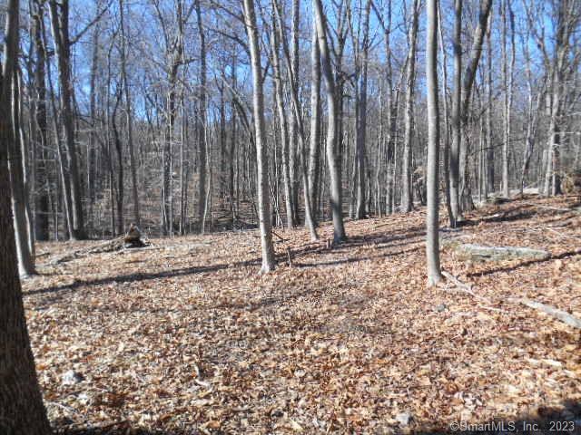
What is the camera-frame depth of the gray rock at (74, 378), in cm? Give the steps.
Opposite edges: (61, 377), (84, 377)
Physical size parallel to the image plane: about 25.4 cm
Apparent size = 84 - 61 = 23 px
Focal length: about 390 px
Depth = focal length * physical size / apparent size = 390 * 25.4 / 23 = 430.7 cm
